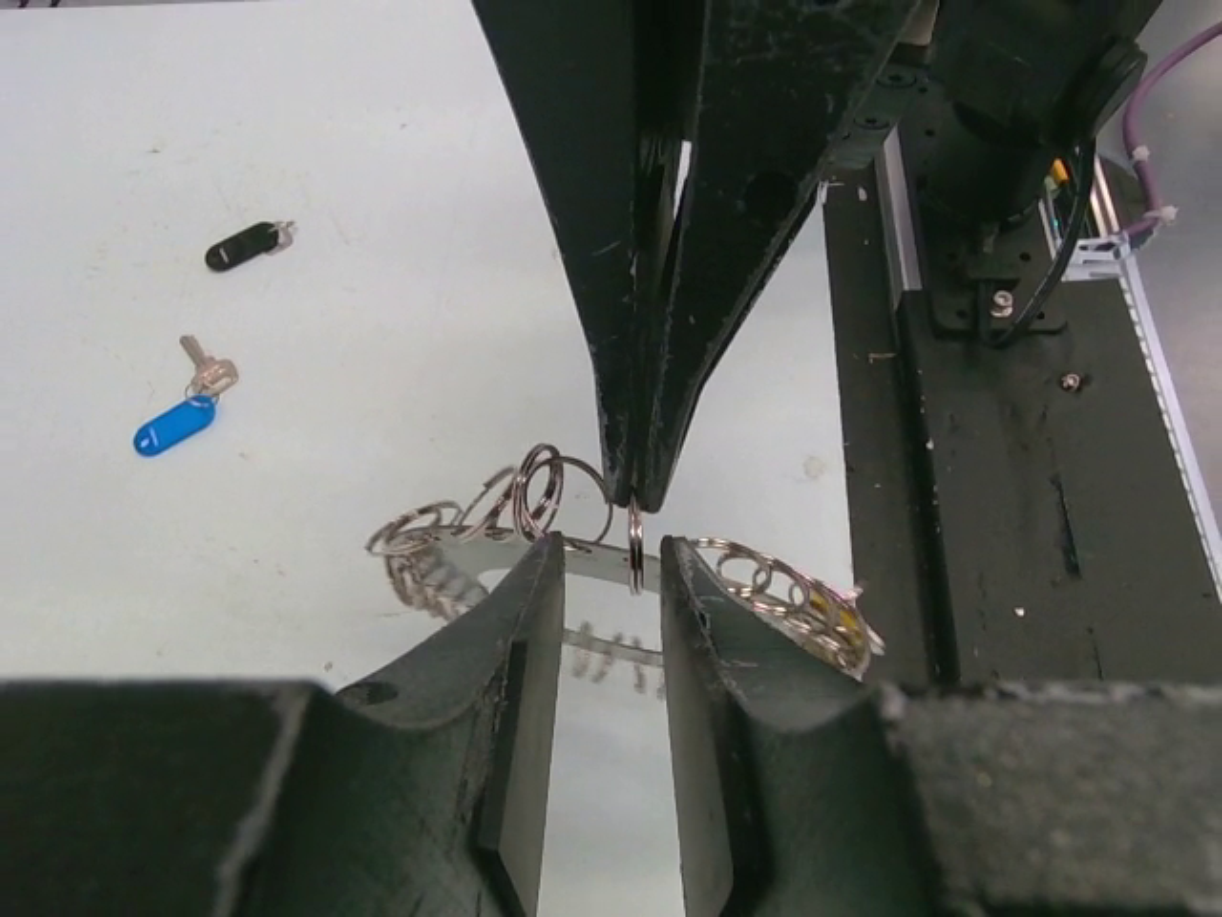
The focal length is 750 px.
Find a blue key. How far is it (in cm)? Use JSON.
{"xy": [193, 415], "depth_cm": 41.4}
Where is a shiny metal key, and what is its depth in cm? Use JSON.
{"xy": [214, 377], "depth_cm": 42.8}
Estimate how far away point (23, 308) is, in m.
0.464
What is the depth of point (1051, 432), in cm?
37.3
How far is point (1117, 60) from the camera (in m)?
0.311
